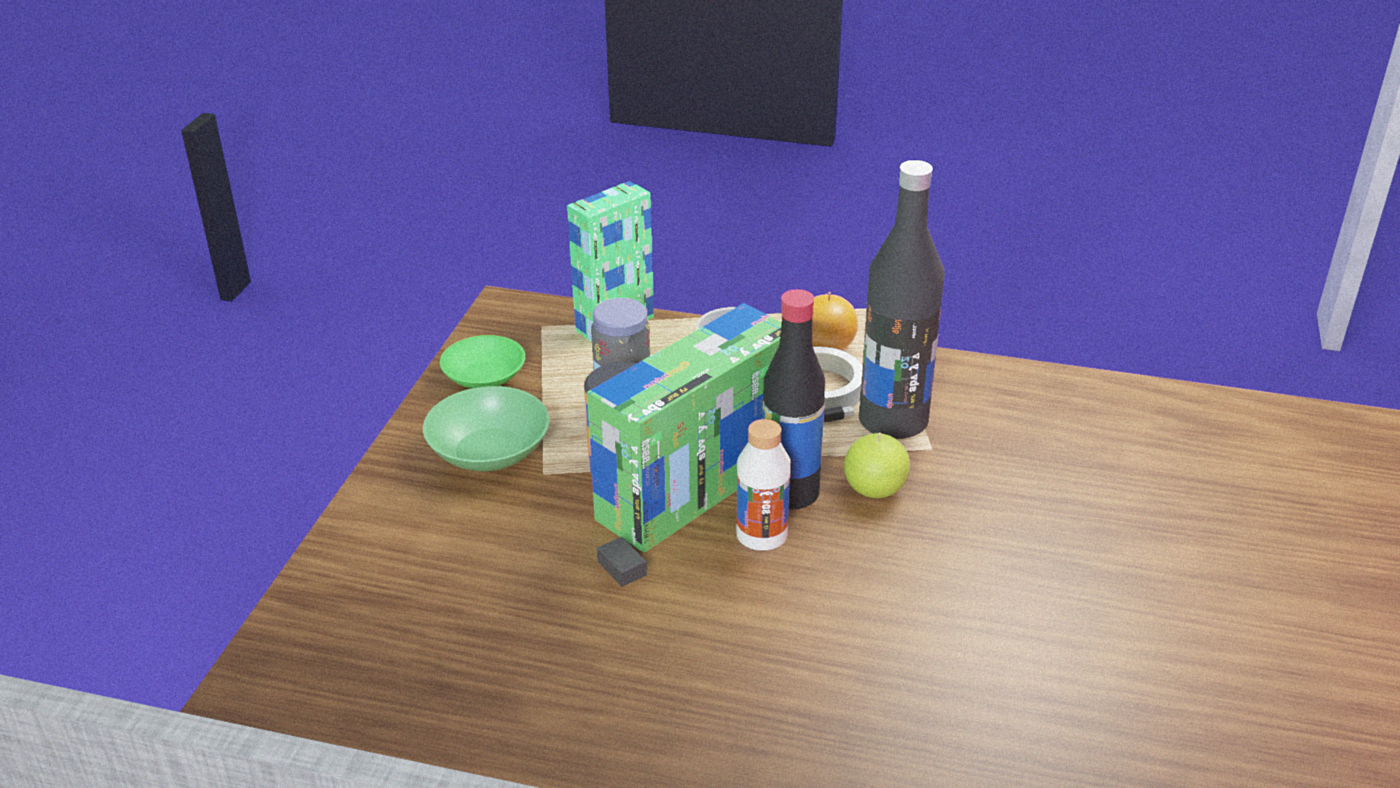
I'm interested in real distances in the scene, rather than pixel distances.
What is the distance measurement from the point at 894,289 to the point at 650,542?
34.7cm

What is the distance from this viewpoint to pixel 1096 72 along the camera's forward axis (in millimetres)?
4626

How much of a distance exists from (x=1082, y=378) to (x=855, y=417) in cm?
27.2

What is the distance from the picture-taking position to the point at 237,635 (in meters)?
1.330

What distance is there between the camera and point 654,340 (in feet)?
5.624

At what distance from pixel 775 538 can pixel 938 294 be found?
0.297 m

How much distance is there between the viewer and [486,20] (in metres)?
5.002

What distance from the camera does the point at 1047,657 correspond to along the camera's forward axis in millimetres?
1303

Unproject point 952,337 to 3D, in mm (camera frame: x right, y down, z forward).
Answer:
(587, -131, 3407)

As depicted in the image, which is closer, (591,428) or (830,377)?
(591,428)

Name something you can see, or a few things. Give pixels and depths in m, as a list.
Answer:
- plug (837, 413): 1.578 m
- block (622, 561): 1.377 m

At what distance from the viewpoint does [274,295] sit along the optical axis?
3.571m

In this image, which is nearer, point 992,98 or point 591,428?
point 591,428

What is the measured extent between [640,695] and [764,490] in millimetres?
230

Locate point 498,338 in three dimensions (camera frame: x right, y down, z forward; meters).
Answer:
(-0.231, -0.064, 1.679)

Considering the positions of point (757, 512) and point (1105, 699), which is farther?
point (757, 512)

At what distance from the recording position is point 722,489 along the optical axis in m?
1.469

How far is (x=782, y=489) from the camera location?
138.4 centimetres
